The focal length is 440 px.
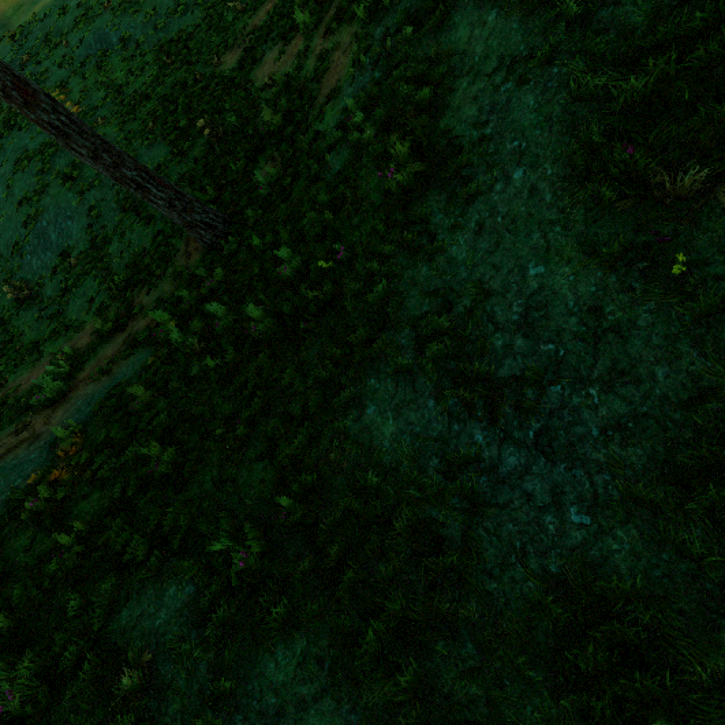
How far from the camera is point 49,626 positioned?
5.08m

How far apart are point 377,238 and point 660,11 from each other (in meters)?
3.09

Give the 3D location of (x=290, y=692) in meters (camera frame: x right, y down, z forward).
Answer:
(-0.59, 2.74, 3.84)

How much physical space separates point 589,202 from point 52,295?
1602cm

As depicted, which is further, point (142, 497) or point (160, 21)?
point (160, 21)

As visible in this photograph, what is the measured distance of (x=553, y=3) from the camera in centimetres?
363

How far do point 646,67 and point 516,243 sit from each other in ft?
4.89

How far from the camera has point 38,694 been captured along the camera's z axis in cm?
457

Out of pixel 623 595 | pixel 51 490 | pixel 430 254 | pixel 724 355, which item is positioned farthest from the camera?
pixel 51 490

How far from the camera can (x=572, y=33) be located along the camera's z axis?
3459mm

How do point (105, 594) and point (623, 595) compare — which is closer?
point (623, 595)

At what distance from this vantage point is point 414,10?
5.33 meters

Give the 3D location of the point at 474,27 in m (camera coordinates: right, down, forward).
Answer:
(1.19, -3.54, 4.36)

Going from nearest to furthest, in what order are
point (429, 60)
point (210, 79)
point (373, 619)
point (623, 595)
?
point (623, 595)
point (373, 619)
point (429, 60)
point (210, 79)

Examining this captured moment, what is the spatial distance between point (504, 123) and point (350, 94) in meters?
3.52

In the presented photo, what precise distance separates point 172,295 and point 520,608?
30.4 ft

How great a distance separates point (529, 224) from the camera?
141 inches

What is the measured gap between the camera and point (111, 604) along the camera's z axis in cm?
491

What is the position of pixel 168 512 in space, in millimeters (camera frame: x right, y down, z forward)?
(-2214, 1709, 5275)

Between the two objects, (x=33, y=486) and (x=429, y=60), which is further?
(x=33, y=486)

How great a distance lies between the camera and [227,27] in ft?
51.0

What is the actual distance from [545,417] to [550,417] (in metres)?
0.04

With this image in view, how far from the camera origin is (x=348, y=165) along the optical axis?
592 centimetres
